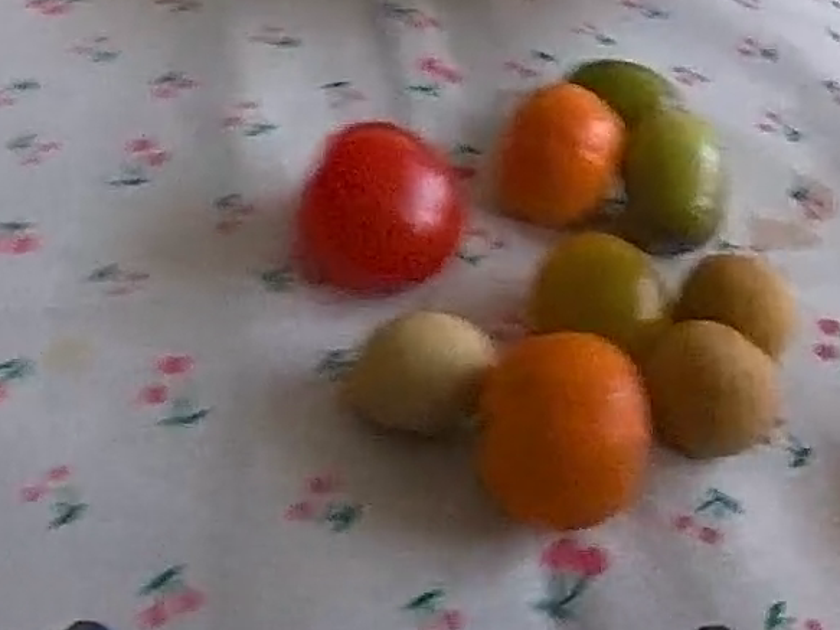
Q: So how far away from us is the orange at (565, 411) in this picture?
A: about 187 mm
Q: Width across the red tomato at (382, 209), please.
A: about 35 mm
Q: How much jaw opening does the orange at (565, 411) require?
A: about 31 mm
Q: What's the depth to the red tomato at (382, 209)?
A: about 227 mm
